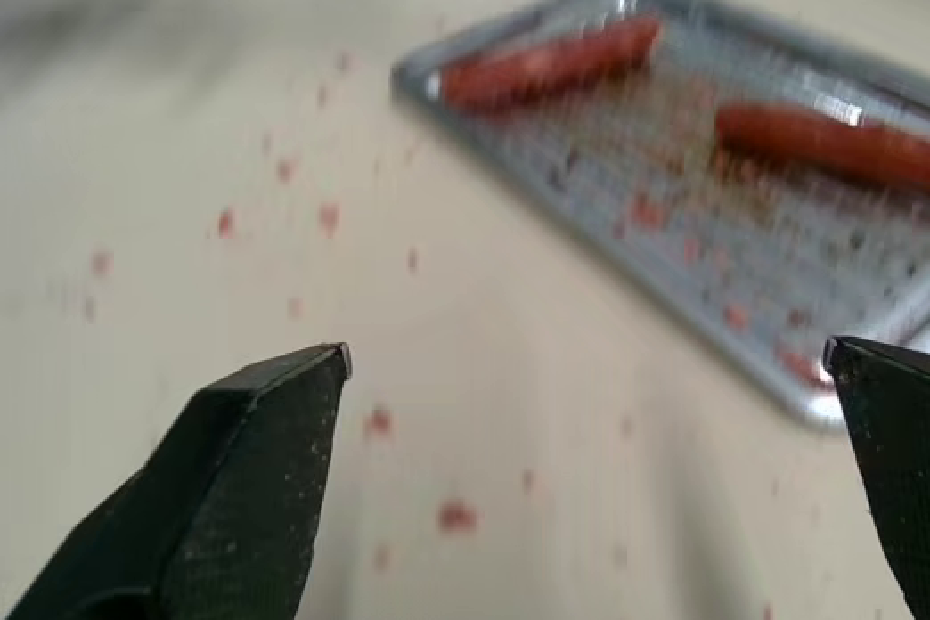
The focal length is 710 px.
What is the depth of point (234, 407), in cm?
7.2
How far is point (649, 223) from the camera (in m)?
0.246
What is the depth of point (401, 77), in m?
0.316
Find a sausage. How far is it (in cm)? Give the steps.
Position in the image: (877, 154)
Edge pixels: (854, 177), (867, 123)
Size in pixels = sqrt((867 - 854)**2 + (177 - 123)**2) = 56 px
True size ~ 1.8 cm
Depth = focal length * true size / size in pixels = 710 * 1.8 / 56 = 22.8 cm
